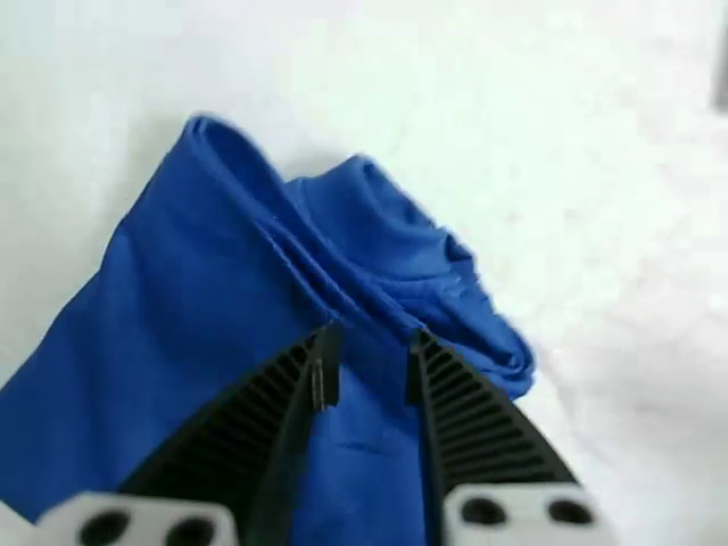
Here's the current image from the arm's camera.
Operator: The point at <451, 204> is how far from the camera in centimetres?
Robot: ~16.6cm
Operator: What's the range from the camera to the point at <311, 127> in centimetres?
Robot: ~16.3cm
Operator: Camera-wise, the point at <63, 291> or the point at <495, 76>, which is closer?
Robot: the point at <495, 76>
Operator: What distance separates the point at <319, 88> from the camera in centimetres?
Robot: ~16.0cm
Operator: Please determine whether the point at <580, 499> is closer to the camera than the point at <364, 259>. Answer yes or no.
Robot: yes
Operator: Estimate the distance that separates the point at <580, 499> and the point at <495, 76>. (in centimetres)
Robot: ~12.2cm
